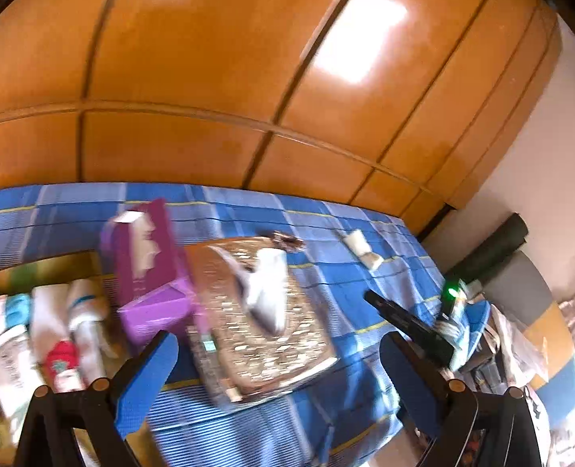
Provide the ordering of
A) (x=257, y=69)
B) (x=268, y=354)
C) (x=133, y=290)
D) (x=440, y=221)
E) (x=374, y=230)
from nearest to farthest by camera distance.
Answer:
(x=133, y=290) → (x=268, y=354) → (x=257, y=69) → (x=374, y=230) → (x=440, y=221)

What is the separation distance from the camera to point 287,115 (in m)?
0.48

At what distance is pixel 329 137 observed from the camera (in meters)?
0.57

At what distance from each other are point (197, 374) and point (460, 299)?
0.35 metres

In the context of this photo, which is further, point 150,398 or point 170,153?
point 170,153

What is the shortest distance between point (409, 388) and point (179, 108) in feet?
1.56

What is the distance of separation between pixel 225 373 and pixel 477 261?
1541 mm

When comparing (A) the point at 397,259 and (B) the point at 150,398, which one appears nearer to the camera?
(B) the point at 150,398

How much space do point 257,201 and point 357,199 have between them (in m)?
0.41

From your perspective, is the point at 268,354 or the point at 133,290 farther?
the point at 268,354

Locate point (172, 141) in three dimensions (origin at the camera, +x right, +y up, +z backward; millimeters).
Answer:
(-216, 182, -410)

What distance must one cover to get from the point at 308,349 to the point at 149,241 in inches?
6.58

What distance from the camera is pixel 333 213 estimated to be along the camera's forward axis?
2.207 ft

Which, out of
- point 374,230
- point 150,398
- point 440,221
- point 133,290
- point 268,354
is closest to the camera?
point 150,398

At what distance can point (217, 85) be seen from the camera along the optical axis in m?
0.37

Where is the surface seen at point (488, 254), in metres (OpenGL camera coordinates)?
(1.194, -0.084, -1.092)

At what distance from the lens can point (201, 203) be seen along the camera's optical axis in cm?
44.7

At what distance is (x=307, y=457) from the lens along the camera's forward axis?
19.6 centimetres

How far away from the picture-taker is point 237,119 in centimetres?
44.1

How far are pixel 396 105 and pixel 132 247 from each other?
680mm

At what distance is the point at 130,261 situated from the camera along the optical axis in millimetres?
163

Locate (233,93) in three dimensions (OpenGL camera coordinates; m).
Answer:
(-0.096, 0.263, -0.395)

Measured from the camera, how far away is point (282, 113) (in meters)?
0.47
